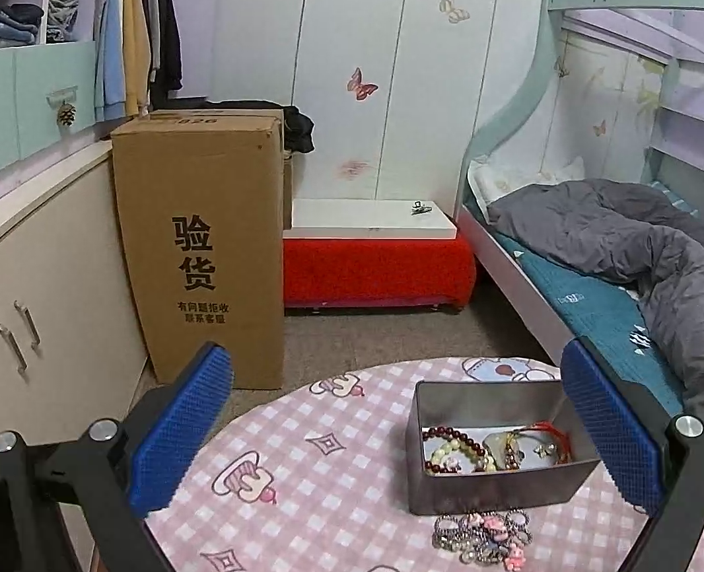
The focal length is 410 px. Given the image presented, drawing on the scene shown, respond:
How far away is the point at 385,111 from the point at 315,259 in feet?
2.243

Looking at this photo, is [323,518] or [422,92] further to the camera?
[422,92]

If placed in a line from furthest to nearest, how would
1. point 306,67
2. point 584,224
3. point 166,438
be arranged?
point 306,67 → point 584,224 → point 166,438

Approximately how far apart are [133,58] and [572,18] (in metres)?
1.779

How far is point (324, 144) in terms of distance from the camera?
64.03 inches

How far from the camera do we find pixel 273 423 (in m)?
0.361

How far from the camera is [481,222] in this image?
5.197ft

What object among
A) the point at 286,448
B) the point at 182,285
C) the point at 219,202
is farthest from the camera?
the point at 182,285

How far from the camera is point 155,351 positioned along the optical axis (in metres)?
1.203

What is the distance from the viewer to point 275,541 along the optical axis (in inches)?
10.28

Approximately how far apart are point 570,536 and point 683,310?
829mm

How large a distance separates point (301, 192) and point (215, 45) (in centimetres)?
72.9

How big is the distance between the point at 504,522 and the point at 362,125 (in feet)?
5.205

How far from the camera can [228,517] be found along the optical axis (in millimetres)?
274

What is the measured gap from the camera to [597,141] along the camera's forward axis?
1.712 meters

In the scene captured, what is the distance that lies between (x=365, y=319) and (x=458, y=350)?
1.305ft

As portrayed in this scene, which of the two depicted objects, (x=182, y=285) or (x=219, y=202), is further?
(x=182, y=285)

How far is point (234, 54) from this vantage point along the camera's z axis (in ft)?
4.513

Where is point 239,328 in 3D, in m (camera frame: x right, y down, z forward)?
(-0.338, 0.133, 1.192)

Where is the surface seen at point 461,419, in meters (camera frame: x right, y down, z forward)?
(0.097, 0.125, 0.353)

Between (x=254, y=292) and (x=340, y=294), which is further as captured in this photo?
(x=340, y=294)

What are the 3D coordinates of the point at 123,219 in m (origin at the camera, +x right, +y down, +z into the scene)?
(-0.615, -0.154, 0.961)

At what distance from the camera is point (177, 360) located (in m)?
1.225
